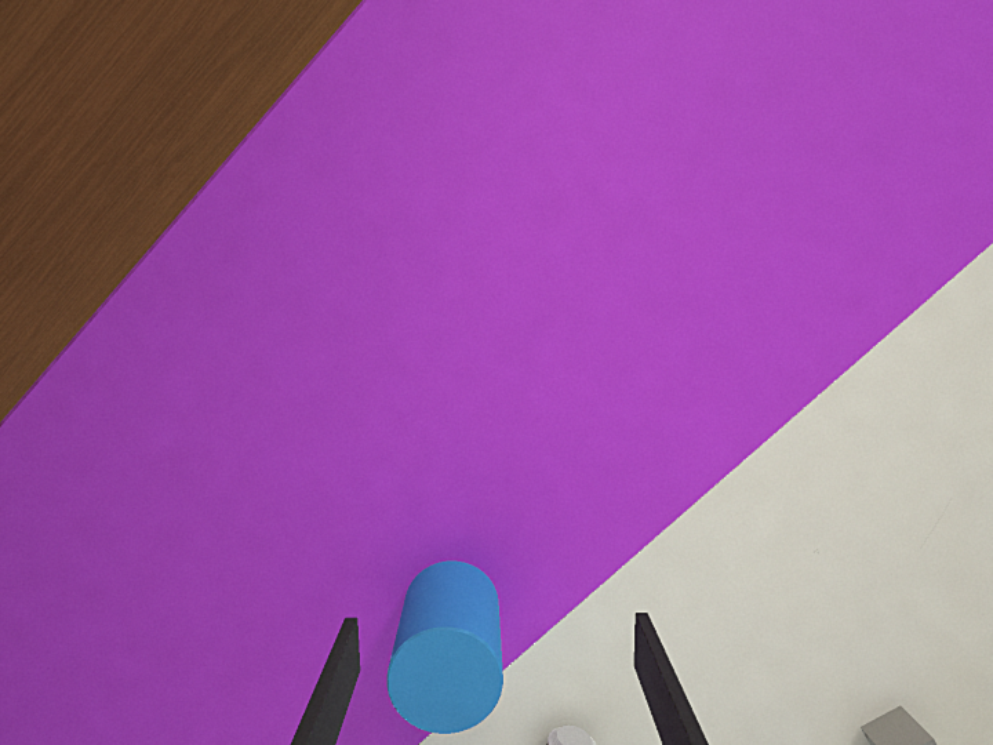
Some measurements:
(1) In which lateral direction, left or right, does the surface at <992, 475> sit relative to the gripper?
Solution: right
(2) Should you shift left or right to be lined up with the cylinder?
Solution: left
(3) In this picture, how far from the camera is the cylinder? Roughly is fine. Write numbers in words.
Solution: eight inches
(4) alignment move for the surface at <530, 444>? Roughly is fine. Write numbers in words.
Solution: right one inch; up one inch
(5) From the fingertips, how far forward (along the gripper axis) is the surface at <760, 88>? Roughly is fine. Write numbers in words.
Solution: four inches
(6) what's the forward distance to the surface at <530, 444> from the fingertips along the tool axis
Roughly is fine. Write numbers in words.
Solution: four inches
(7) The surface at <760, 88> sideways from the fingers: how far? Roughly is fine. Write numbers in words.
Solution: right four inches
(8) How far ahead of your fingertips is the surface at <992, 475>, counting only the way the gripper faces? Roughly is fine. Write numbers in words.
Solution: four inches
